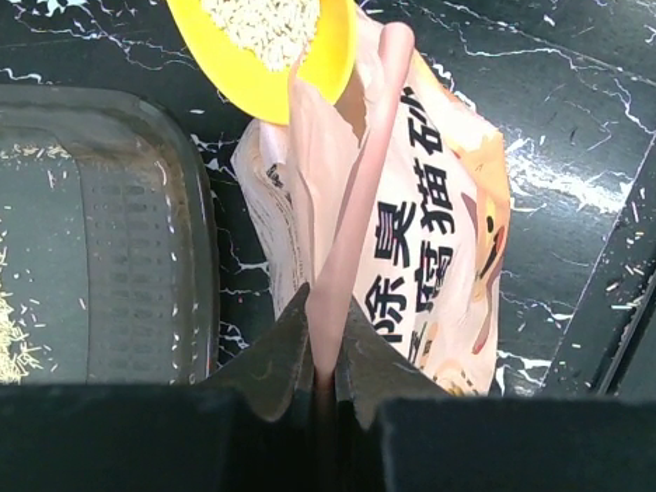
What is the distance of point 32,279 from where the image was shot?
15.67 inches

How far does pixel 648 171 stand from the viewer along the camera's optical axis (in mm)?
350

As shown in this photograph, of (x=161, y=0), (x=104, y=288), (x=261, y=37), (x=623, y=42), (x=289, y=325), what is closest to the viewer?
(x=289, y=325)

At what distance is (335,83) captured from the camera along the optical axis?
0.169 metres

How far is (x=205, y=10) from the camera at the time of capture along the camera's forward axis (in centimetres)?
18.5

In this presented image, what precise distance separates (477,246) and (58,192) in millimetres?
305

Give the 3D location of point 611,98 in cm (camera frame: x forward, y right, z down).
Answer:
(34.6, 18.4, -9.5)

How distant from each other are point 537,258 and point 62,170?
1.104 feet

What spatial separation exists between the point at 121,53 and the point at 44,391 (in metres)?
0.409

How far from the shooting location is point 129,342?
315 mm

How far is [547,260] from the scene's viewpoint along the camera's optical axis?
1.177 feet

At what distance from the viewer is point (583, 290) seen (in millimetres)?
359

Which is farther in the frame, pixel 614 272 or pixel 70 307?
pixel 70 307

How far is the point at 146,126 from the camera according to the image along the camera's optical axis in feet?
1.001

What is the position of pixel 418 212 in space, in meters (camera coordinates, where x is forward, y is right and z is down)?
(0.193, 0.032, -0.012)

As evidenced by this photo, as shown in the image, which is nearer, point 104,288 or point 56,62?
point 104,288

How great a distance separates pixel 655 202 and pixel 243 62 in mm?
298

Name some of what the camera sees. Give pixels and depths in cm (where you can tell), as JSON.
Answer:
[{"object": "pink-orange plastic bag", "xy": [429, 258], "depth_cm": 20.2}, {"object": "yellow-orange plastic scoop", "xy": [307, 62]}, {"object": "dark grey translucent tray", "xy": [149, 250], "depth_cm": 30.9}]
